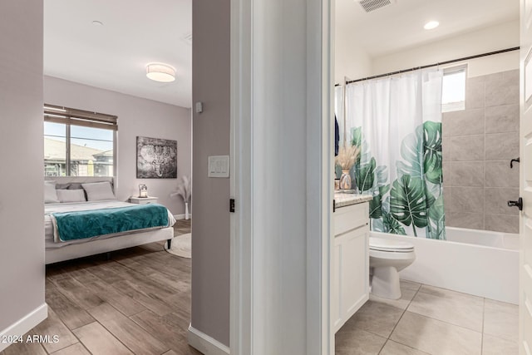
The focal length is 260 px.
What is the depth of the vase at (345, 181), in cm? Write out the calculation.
Edge pixels: (345, 170), (345, 189)
Actual span: about 18.3 cm
Span in the image = 189 - 170 = 19 px
Depth = focal length * actual span / span in the image = 260 * 18.3 / 19 = 250.4 cm
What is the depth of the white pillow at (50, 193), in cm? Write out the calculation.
Edge pixels: (50, 181), (51, 203)
Actual span: about 33.9 cm
Span in the image = sqrt((51 - 50)^2 + (203 - 181)^2) = 22 px
Depth = focal length * actual span / span in the image = 260 * 33.9 / 22 = 400.6 cm
